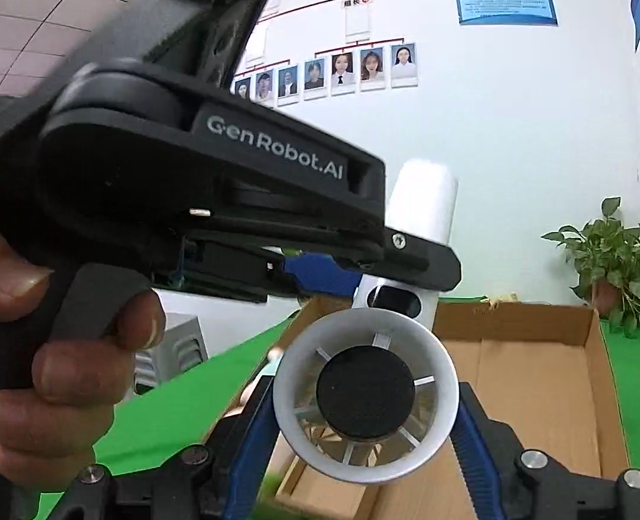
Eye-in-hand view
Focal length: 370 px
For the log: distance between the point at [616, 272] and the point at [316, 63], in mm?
Approximately 1502 millimetres
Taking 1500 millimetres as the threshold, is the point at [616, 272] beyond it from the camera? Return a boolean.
False
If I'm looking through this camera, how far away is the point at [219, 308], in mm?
Approximately 1966 millimetres
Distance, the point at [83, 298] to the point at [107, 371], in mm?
Approximately 21 millimetres
